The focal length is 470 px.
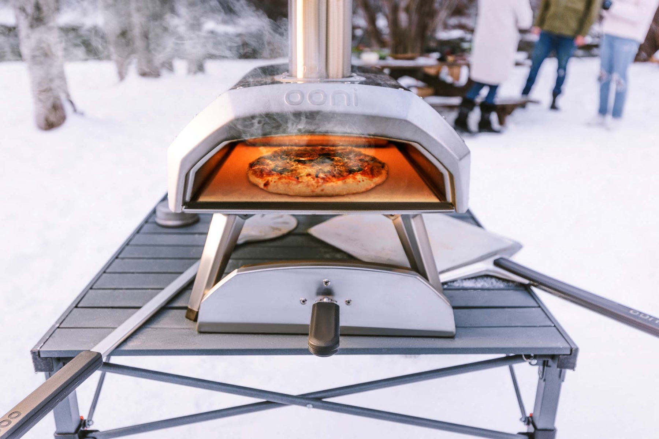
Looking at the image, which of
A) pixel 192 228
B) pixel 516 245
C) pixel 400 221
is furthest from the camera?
pixel 192 228

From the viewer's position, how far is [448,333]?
104 cm

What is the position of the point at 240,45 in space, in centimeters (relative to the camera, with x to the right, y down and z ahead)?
(-33, -65, 176)

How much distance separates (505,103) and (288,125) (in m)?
4.52

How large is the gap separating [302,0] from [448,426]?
1032 millimetres

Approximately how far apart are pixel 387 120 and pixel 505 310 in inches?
23.8

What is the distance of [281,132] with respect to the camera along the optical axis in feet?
3.01

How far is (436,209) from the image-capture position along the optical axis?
3.13 feet

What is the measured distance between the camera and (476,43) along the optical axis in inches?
179

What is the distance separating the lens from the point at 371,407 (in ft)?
5.35

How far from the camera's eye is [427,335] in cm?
105

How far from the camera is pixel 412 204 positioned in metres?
0.97

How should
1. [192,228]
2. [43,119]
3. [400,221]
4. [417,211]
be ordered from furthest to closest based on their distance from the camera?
[43,119]
[192,228]
[400,221]
[417,211]

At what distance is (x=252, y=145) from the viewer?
1.41m

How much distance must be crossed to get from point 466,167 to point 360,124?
230 millimetres

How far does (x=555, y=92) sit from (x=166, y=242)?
18.9ft

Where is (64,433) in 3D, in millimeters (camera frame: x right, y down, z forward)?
(-591, 478, 1052)

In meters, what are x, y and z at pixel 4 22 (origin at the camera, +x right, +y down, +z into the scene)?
(-3.10, -1.88, 4.50)

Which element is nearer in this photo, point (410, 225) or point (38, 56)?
point (410, 225)

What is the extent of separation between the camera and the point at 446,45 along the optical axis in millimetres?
7492

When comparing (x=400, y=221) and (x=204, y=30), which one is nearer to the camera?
(x=400, y=221)

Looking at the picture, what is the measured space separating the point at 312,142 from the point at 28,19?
3.86 m

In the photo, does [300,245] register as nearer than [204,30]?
Yes
